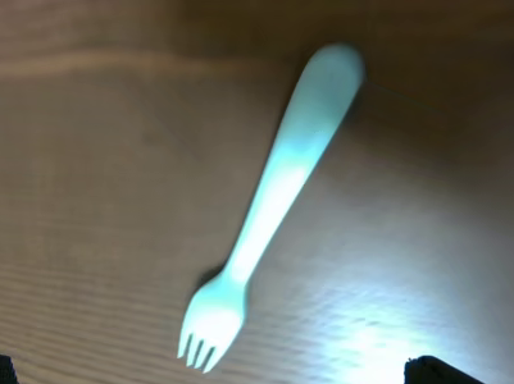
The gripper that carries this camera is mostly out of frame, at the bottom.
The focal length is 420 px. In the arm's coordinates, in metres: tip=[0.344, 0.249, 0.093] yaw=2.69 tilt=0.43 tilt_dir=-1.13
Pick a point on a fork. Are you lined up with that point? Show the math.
Fork: at (331, 78)
Where the gripper would land: (278, 265)
Error right in the picture ≈ 0.019 m
Error up in the picture ≈ 0.080 m
Picture right, in the arm's axes = (cos(yaw), sin(yaw)) = (cos(2.69), sin(2.69)) = (-0.900, 0.436)
Picture up, in the arm's axes = (-sin(yaw), cos(yaw)) = (-0.436, -0.900)
Move = error right × picture right + error up × picture up = 0.019 × (-0.900, 0.436) + 0.080 × (-0.436, -0.900) = (-0.052, -0.064) m
Goal = tip + move = (0.344, 0.249) + (-0.052, -0.064) = (0.292, 0.185) m
Distance to move = √((-0.052)² + (-0.064)²) = 0.082 m
Lined up (within 0.02 m)? 0.082 ≥ 0.02, so no
